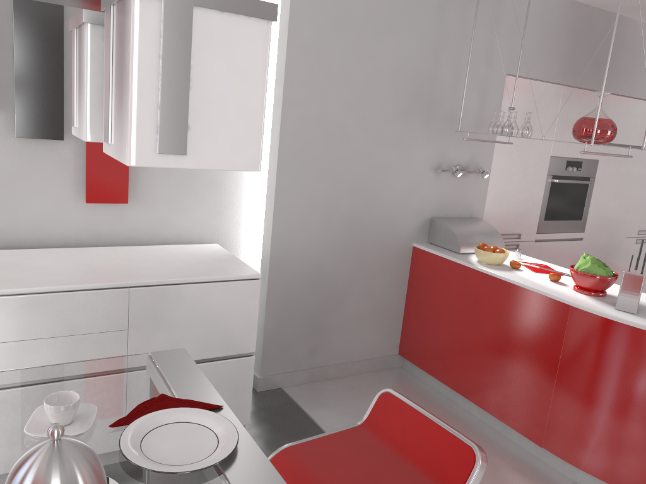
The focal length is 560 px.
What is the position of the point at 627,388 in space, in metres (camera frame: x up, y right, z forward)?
(-0.66, 1.37, 2.51)

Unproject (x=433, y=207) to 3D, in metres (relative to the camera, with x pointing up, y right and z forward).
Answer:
(0.23, 0.73, 3.71)

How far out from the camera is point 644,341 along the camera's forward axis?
2450 mm

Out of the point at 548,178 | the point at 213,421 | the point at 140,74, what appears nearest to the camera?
the point at 140,74

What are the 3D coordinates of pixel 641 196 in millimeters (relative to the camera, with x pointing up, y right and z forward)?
(401, 2788, 4900)

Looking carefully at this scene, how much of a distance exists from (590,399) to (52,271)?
2502 mm

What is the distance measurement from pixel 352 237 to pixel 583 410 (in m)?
1.55

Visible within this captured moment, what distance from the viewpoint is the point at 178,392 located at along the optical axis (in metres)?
1.24

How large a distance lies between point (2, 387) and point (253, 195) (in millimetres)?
2182

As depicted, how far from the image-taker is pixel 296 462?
147cm

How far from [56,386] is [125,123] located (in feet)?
3.34

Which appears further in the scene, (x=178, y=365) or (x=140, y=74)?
(x=178, y=365)

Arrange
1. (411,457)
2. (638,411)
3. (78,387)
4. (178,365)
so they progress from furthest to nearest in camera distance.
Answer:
(638,411)
(411,457)
(178,365)
(78,387)

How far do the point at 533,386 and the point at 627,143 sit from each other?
2.72 metres

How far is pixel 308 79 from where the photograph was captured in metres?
3.04

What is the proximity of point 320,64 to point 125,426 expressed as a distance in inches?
94.6

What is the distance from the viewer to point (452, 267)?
3390 millimetres

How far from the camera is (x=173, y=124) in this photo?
0.39 meters

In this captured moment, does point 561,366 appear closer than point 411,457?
No

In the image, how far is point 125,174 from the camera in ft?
9.25

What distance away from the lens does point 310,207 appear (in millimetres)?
3235

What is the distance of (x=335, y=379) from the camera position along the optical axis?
3589 millimetres

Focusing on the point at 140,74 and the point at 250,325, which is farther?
the point at 250,325
